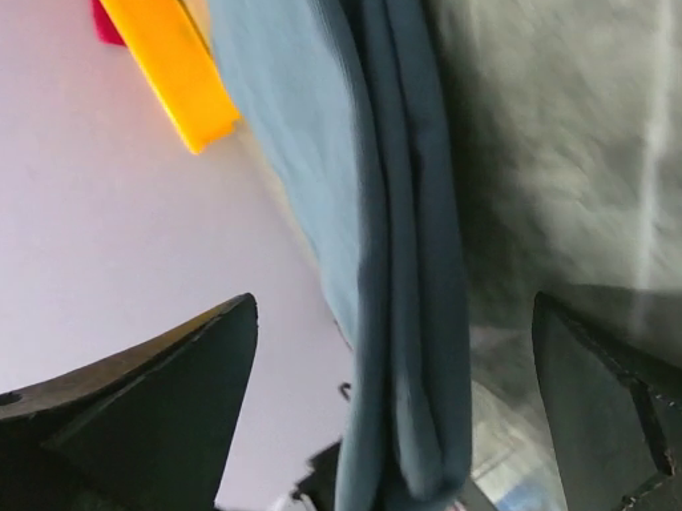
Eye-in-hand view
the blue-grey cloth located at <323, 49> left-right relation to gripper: left
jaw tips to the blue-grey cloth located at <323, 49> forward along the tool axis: 2.6 cm
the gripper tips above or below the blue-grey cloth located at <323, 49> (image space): below
